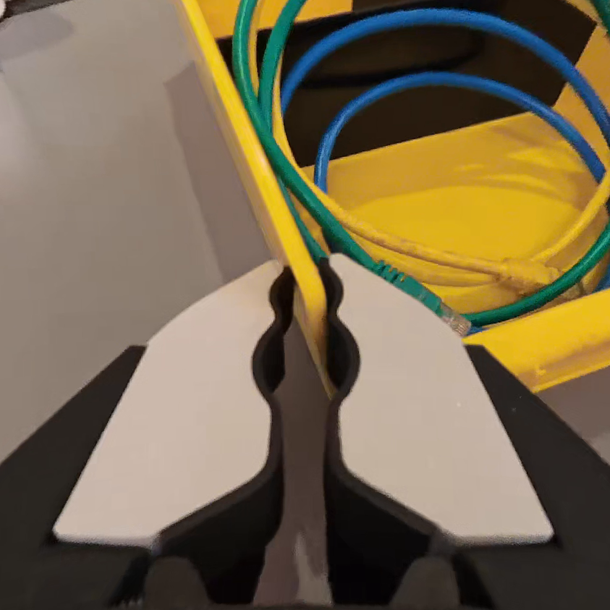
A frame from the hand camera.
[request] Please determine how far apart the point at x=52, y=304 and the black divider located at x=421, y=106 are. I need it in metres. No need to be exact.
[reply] 0.20 m.
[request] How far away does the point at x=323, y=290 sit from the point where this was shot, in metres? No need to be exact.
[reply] 0.12 m.
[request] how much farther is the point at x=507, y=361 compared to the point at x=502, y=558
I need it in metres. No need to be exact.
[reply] 0.07 m.
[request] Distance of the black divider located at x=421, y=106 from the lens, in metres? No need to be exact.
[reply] 0.25 m.
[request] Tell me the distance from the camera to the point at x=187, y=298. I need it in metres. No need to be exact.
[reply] 0.23 m.
